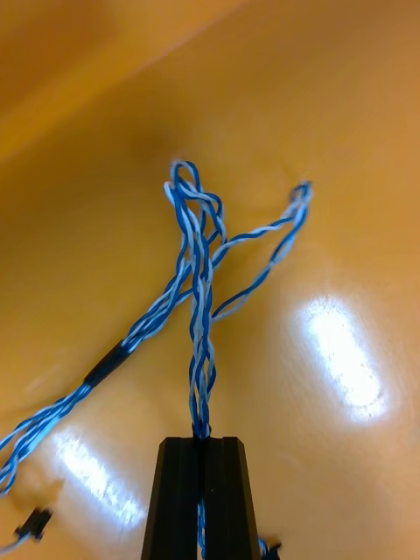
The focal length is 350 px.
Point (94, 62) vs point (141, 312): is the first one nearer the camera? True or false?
True.
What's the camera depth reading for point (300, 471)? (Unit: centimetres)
I'd estimate 14 cm.
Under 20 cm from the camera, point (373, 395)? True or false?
True.
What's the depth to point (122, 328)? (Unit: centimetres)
About 12 cm.
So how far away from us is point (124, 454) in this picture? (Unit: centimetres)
I'd say 13 cm.
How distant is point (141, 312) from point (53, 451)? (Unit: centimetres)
I'd say 7 cm.
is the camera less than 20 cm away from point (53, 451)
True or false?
True.
